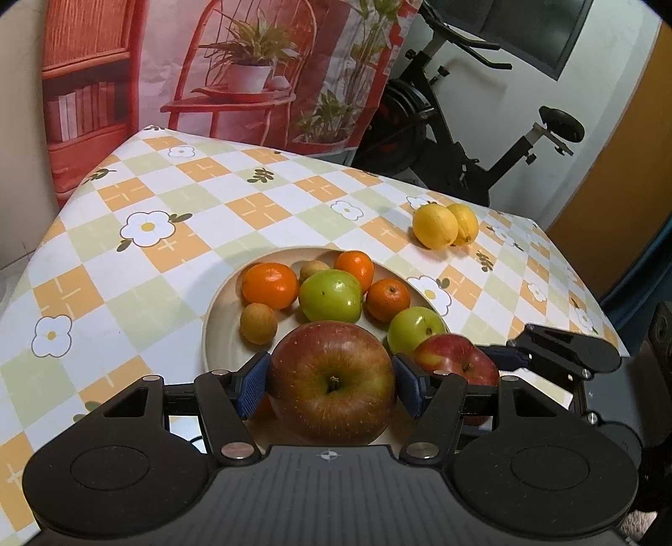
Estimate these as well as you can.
1. Is the camera closer to the spot at pixel [266, 274] than to the spot at pixel [563, 116]?
yep
2. how far away is the spot at pixel [88, 288] from the camera in this shot
Answer in a sentence.
It's about 201 mm away.
3. Tell me the distance between the camera and the spot at pixel [379, 17]. Answer in a sentence.
Its depth is about 827 mm.
4. how far away is the spot at pixel [298, 285] from the camera in this shot
Answer in a sentence.
I'd estimate 241 mm.
5. What is the direct line distance between the spot at pixel [298, 285] and the spot at pixel [379, 17]? Tell me briefly.
Close to 1147 mm.
6. Say the depth of the spot at pixel [329, 19]. Tell me briefly.
Estimated at 706 mm.
7. From this vantage point, how far off is the spot at pixel [232, 74]? Tell me briefly.
647 mm, roughly.
